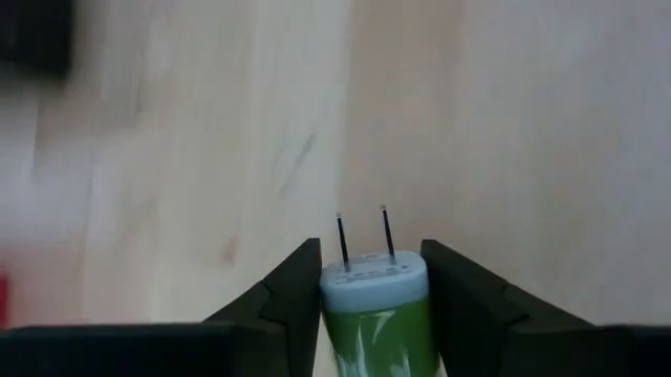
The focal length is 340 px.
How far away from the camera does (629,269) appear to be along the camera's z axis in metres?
0.11

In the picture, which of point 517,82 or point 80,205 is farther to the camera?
point 80,205

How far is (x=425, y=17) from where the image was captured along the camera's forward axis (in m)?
0.13

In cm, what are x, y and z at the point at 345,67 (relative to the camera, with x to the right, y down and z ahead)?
(0.3, -5.2, 14.2)

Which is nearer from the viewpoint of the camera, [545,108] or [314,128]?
[545,108]

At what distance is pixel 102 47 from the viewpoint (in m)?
0.18

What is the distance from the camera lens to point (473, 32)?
128mm

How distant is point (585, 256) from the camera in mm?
114

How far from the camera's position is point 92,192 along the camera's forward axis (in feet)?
0.59

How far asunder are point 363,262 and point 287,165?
69 mm

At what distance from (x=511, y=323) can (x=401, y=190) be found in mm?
78

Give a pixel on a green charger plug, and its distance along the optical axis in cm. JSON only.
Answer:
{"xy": [375, 309], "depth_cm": 8.0}

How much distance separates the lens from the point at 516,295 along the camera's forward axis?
6.8 cm

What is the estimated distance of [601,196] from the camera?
114mm

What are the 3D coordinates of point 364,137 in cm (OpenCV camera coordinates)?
(1.1, -2.2, 13.8)

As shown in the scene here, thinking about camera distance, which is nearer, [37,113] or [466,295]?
[466,295]

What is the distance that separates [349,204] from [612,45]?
10.8 cm

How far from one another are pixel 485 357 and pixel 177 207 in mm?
146
